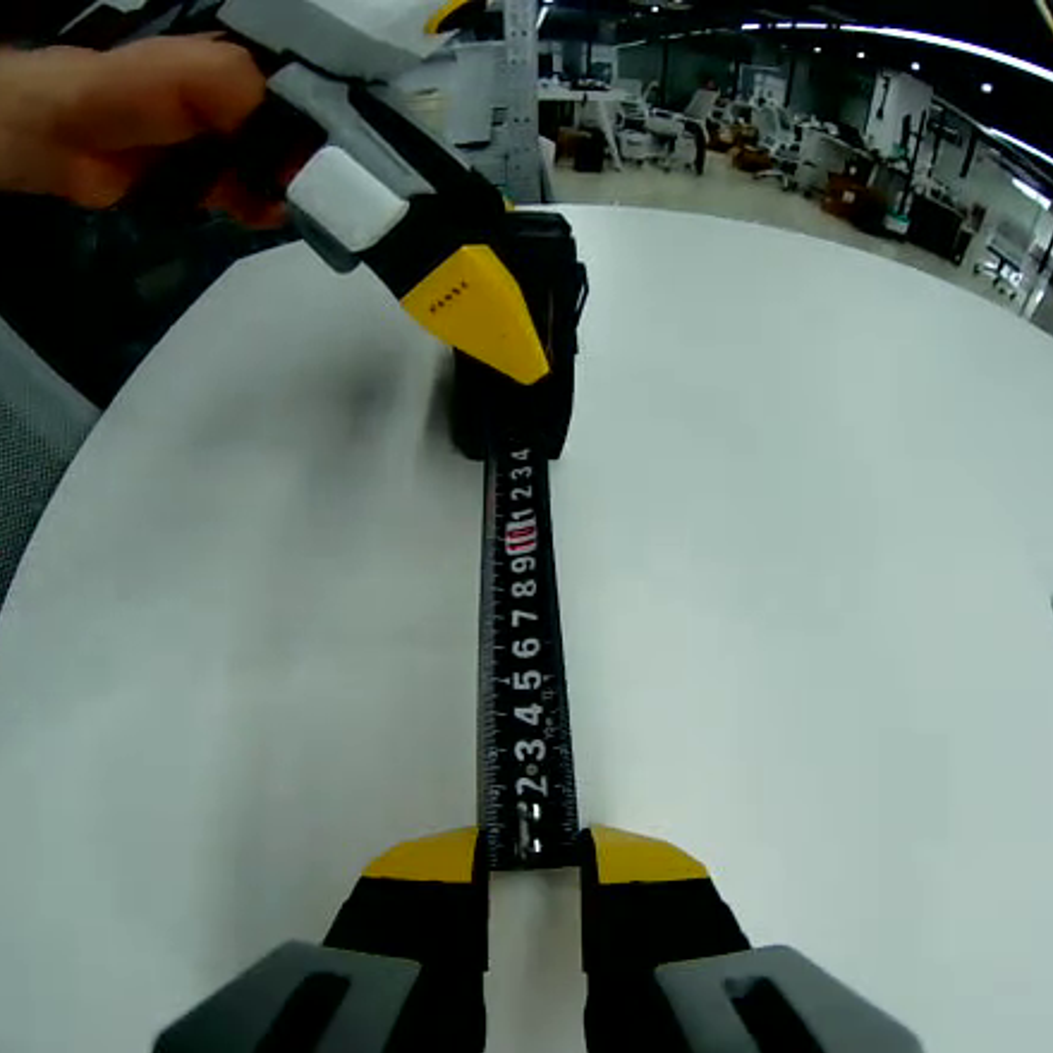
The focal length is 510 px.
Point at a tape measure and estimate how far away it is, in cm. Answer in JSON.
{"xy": [530, 824], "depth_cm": 11.1}
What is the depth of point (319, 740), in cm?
14.0
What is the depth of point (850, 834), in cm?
12.2
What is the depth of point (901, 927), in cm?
10.3
